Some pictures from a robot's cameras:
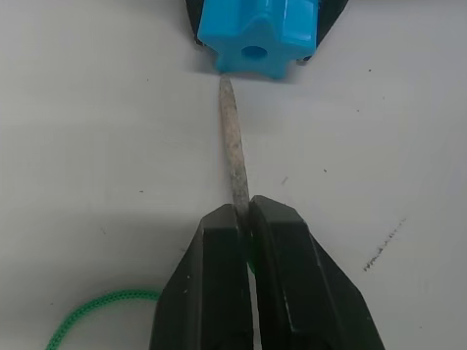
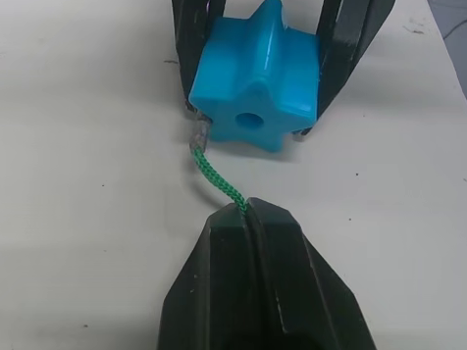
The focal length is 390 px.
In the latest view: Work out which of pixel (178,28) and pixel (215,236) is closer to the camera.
pixel (215,236)

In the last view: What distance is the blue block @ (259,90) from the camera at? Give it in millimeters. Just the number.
95

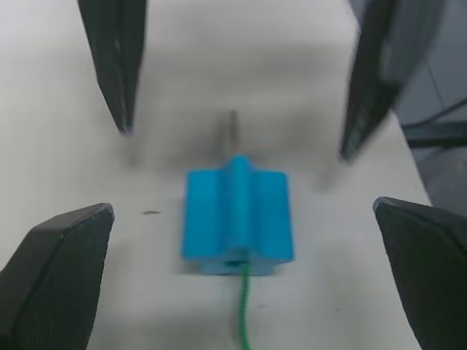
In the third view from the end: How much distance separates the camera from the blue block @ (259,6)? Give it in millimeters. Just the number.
102

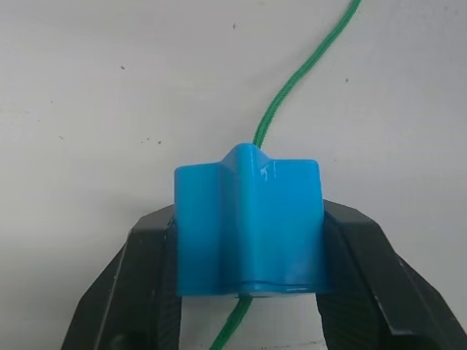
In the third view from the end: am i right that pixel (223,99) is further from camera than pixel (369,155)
no

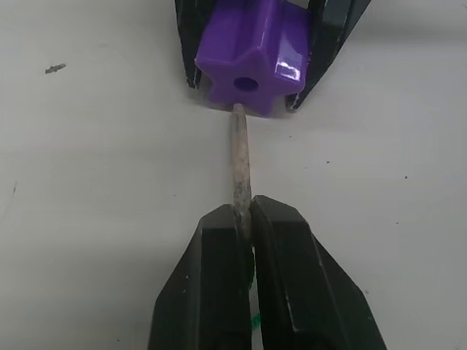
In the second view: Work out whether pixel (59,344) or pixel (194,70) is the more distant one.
pixel (194,70)

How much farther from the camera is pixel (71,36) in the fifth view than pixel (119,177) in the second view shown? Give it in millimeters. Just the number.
31

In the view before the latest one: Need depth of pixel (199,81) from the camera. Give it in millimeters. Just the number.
141

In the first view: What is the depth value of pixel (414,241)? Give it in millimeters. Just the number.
120

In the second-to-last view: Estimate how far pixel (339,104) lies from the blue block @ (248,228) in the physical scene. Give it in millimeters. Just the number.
87

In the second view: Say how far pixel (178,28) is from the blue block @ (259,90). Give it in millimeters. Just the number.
32

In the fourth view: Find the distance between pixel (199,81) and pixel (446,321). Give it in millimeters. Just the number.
108

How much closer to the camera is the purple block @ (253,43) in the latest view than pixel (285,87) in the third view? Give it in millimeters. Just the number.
62

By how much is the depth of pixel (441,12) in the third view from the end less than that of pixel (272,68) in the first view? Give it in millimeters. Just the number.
21

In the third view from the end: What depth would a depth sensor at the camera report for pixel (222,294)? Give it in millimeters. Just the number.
126

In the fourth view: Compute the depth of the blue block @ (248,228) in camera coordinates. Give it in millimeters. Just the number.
76

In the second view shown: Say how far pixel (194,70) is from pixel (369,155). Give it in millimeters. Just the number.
61

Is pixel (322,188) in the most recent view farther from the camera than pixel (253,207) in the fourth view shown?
yes

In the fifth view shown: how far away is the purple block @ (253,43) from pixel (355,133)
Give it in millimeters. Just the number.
48

